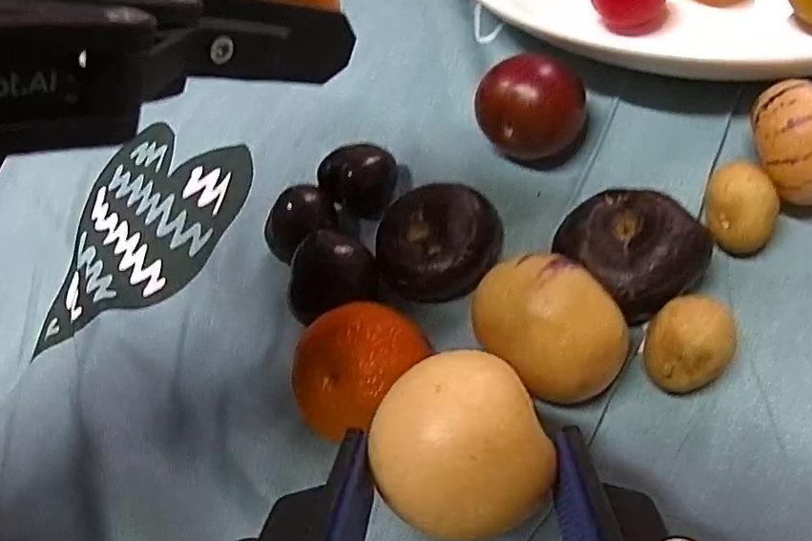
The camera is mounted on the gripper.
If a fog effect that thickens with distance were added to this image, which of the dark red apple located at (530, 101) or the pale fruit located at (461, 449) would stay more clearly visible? the pale fruit
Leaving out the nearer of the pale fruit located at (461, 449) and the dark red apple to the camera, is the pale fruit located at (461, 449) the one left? no
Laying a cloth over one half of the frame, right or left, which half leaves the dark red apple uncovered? left
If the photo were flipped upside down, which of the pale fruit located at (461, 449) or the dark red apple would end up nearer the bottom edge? the dark red apple
